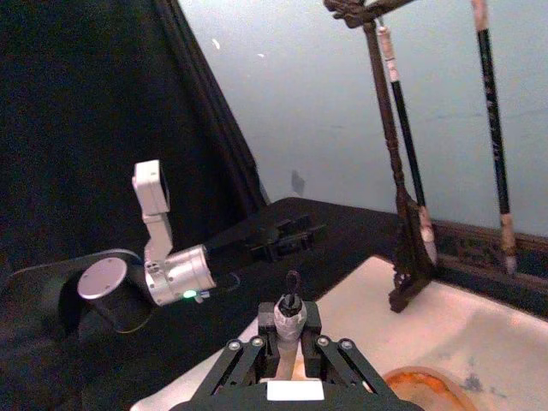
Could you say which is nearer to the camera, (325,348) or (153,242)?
(325,348)

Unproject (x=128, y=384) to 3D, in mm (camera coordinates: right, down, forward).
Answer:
(-207, 258, 483)

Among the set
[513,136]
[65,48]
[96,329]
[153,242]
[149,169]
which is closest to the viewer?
[149,169]

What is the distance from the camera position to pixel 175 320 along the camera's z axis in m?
0.59

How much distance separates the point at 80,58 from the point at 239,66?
1.273ft

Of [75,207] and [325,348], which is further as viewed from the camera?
[75,207]

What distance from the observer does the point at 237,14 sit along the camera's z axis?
2.478 feet

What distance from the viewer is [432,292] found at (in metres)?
0.43

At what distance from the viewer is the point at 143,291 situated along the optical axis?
0.40 metres

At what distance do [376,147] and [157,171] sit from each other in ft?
1.41

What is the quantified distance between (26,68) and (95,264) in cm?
63.2

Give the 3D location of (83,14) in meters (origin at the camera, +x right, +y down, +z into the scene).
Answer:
(-0.463, -0.469, 0.820)

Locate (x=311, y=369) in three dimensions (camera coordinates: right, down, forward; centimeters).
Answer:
(1.6, 6.6, 13.6)

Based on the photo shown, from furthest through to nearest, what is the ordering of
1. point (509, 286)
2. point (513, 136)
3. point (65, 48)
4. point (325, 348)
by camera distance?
point (65, 48) > point (513, 136) > point (509, 286) > point (325, 348)

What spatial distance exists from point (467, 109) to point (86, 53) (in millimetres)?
852

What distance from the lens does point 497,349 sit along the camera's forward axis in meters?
0.33

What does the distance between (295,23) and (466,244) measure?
49.9 cm

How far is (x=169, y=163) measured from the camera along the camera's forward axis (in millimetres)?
954

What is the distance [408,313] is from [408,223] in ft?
0.37

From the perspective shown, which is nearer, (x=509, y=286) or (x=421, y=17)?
(x=509, y=286)

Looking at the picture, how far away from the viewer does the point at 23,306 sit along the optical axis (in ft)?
1.26

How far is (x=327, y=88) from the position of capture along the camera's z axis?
64.6 centimetres

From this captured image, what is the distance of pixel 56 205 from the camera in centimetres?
81.1
